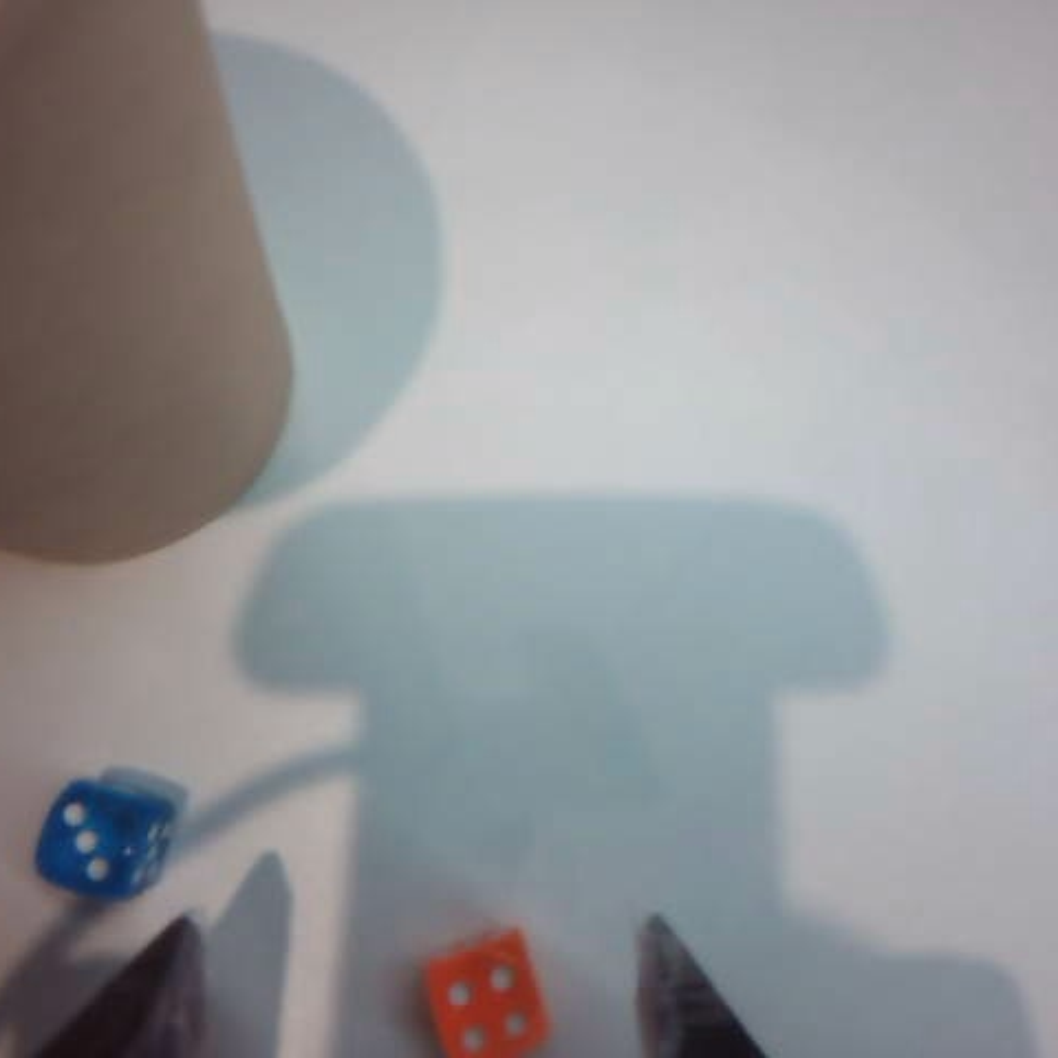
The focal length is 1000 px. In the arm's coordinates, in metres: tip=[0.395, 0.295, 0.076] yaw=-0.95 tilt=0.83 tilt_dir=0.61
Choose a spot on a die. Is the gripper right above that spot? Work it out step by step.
Die: pixel (486, 997)
Where the gripper would land: (443, 891)
Gap right in the picture ≈ 0.006 m
Gap up in the picture ≈ -0.010 m
Picture right, in the arm's axes = (cos(yaw), sin(yaw)) = (cos(-0.95), sin(-0.95)) = (0.582, -0.813)
Picture up, in the arm's axes = (-sin(yaw), cos(yaw)) = (0.813, 0.582)
Move = gap right × picture right + gap up × picture up = 0.006 × (0.582, -0.813) + (-0.010) × (0.813, 0.582) = (-0.005, -0.011) m
Target = tip + move = (0.395, 0.295) + (-0.005, -0.011) = (0.390, 0.284) m
Length of the move = √((-0.005)² + (-0.011)²) = 0.012 m
Lined up (within 0.02 m)? 0.012 < 0.02, so yes
